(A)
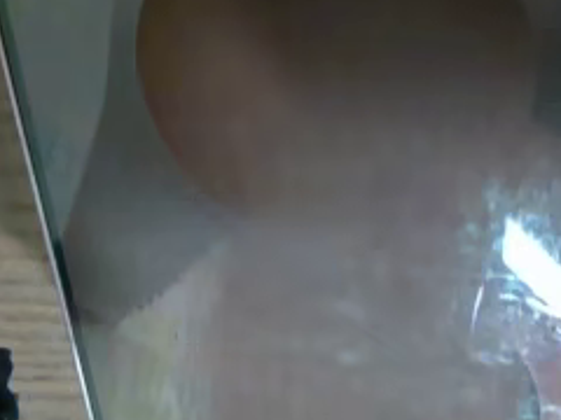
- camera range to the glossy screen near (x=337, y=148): 9 cm
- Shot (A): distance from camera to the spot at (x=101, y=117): 10 cm
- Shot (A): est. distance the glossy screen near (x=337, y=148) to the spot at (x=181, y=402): 5 cm
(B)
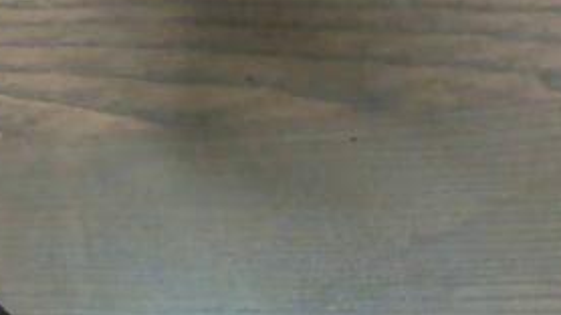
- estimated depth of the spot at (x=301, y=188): 29 cm
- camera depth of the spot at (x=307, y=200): 29 cm
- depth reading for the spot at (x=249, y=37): 30 cm
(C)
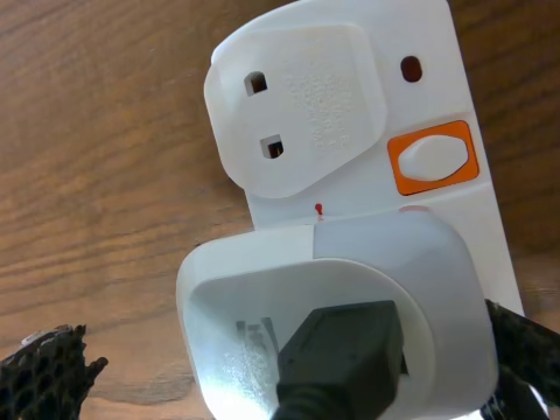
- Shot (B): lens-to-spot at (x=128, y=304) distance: 28 cm
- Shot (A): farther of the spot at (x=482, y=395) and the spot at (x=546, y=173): the spot at (x=482, y=395)
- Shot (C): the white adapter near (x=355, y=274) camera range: 7 cm
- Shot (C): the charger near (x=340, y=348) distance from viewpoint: 5 cm
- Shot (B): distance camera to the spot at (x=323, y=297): 28 cm
